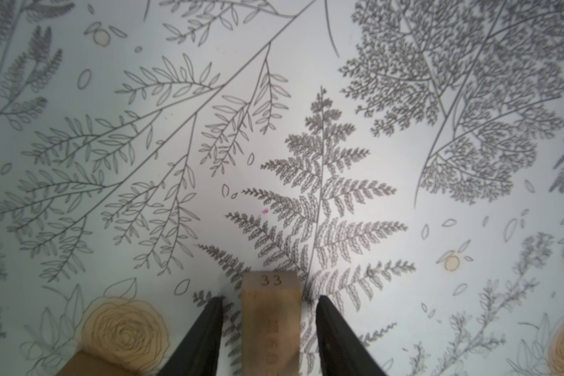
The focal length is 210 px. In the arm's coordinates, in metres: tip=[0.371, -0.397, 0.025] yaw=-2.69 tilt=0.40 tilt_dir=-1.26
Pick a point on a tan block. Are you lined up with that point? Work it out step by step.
Tan block: pixel (271, 325)
Spot straight below the gripper: (266, 306)
Gap right in the image ≈ 0.002 m
Gap up in the image ≈ -0.001 m
Image right, in the arm's axes = (cos(yaw), sin(yaw)) = (cos(-2.69), sin(-2.69)) = (-0.900, -0.436)
Image up, in the arm's axes = (-sin(yaw), cos(yaw)) = (0.436, -0.900)
Move = gap right × image right + gap up × image up = 0.002 × (-0.900, -0.436) + (-0.001) × (0.436, -0.900) = (-0.002, 0.000) m
Goal = tip + move = (0.371, -0.397) + (-0.002, 0.000) = (0.369, -0.397) m
Length of the move = √((-0.002)² + 0.000²) = 0.002 m
Lined up (within 0.02 m)? 0.002 < 0.02, so yes
